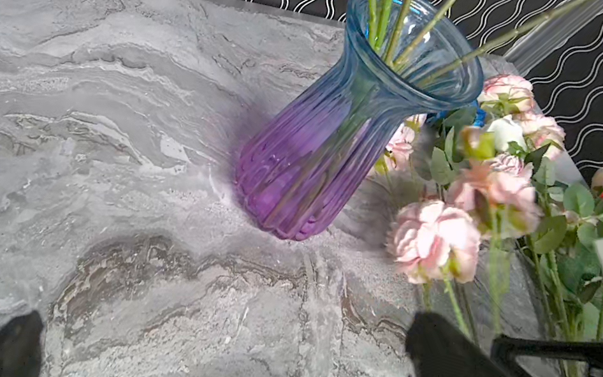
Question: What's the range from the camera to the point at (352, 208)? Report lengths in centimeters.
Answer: 50

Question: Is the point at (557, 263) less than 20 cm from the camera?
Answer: no

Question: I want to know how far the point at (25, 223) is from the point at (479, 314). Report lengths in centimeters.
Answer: 45

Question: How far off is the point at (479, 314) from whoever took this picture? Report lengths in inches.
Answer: 20

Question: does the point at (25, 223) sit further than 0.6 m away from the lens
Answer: no

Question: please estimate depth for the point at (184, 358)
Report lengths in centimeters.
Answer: 35

